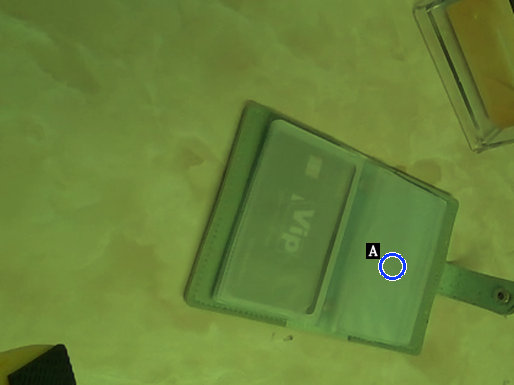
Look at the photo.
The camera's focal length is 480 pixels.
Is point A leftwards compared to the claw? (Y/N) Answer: N
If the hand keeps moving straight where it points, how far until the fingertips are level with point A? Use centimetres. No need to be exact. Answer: 17 centimeters
